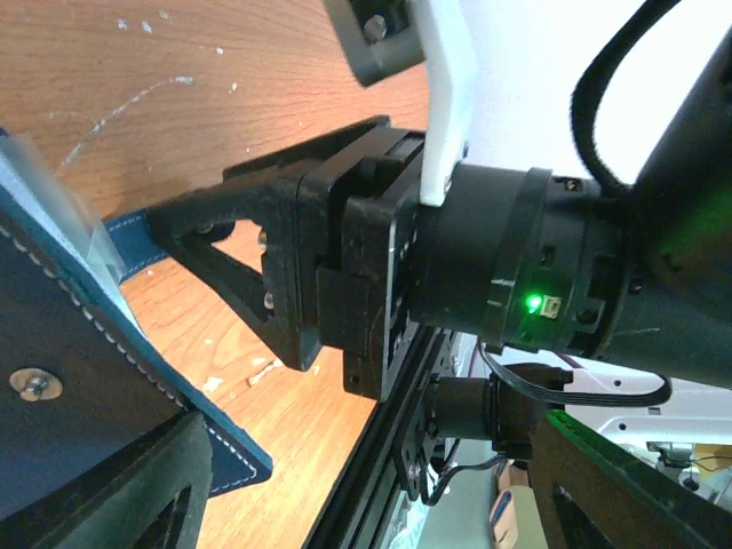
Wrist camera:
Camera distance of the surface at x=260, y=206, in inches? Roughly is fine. 5 inches
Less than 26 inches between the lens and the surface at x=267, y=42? Yes
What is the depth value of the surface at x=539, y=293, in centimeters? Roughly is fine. 13 centimeters
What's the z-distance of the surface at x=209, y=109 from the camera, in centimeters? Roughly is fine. 22 centimeters
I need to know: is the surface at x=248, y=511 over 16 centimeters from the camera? Yes
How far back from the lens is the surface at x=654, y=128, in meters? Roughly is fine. 0.57 meters
